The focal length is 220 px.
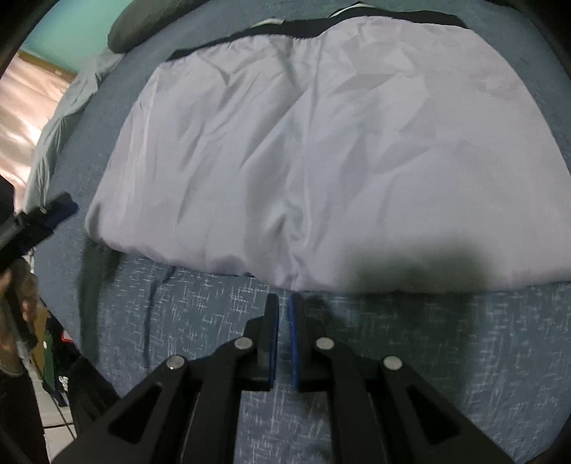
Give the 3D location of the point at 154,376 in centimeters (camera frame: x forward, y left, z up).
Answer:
(6.0, 4.7, -4.6)

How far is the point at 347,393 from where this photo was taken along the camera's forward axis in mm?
57

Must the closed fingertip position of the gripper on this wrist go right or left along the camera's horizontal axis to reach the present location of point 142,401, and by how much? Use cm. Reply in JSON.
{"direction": "left", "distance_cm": 5.0}

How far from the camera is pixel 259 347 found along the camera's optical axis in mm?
84

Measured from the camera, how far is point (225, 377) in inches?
2.53

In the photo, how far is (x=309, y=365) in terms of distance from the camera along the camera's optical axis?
2.96 inches

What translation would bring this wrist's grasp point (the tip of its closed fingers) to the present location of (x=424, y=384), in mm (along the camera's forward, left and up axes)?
(-73, -49, -12)

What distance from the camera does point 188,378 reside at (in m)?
0.07

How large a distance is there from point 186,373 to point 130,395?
0.96 inches

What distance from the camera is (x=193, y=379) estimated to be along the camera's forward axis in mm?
68

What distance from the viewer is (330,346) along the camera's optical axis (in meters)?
0.08

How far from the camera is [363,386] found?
5.9 centimetres

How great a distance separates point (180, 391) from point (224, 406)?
2.0 centimetres

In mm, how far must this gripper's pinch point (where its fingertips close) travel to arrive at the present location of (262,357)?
51

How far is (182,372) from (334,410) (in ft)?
0.18

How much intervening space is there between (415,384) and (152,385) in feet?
0.30

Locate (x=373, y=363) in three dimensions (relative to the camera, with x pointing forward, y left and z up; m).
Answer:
(0.075, -0.036, -0.046)

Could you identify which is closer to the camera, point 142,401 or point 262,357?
point 142,401

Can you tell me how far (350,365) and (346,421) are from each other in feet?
0.08

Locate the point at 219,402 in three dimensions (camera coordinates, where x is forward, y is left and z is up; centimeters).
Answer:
(5.3, 2.0, -4.6)

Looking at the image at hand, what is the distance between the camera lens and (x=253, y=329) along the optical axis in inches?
3.81
